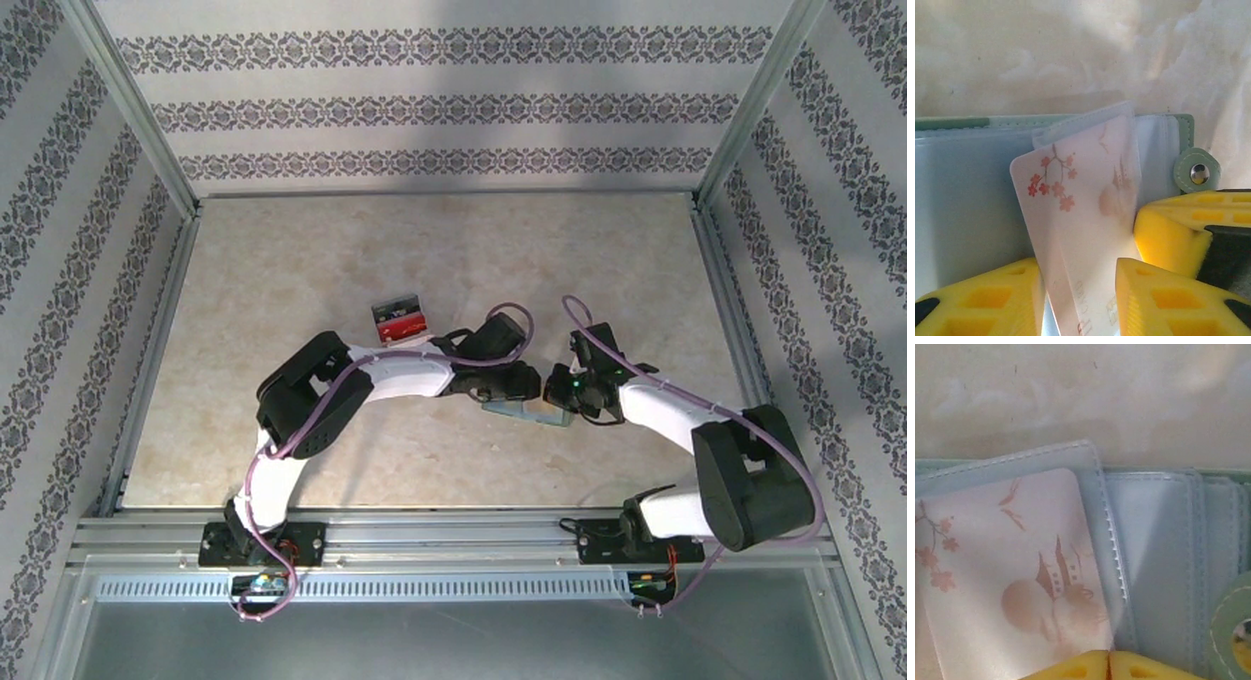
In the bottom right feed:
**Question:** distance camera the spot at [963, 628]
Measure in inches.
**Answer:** 4.0 inches.

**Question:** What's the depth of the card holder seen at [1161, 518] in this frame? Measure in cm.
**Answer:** 8.4 centimetres.

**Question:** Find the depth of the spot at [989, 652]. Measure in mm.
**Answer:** 102 millimetres.

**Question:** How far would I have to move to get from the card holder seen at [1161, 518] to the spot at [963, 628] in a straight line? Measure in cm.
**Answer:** 5.5 centimetres.

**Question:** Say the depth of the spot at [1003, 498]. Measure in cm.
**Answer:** 9.4 centimetres.

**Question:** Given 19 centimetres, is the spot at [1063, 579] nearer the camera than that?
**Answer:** Yes.

